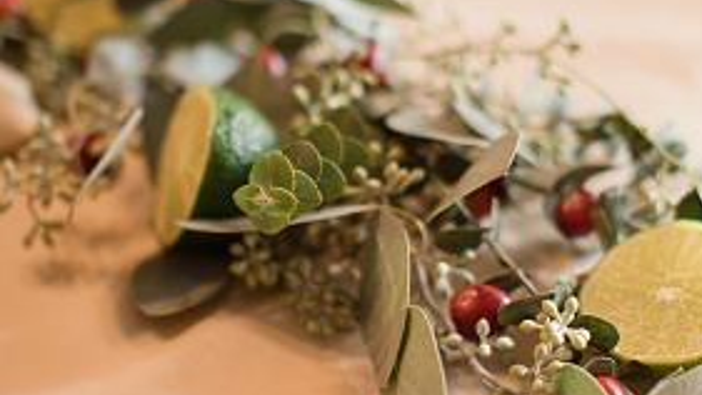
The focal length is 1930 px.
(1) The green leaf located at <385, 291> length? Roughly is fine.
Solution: Around 2 in.
